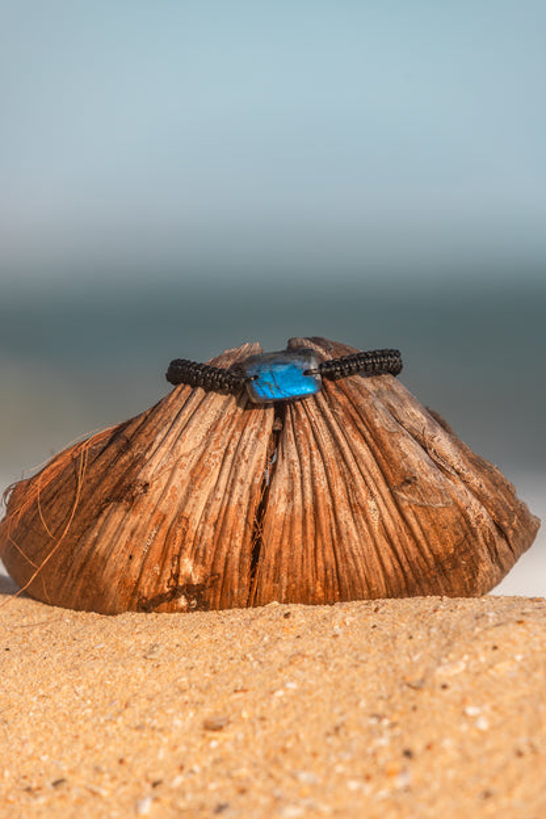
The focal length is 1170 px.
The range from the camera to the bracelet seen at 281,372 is 13 in.
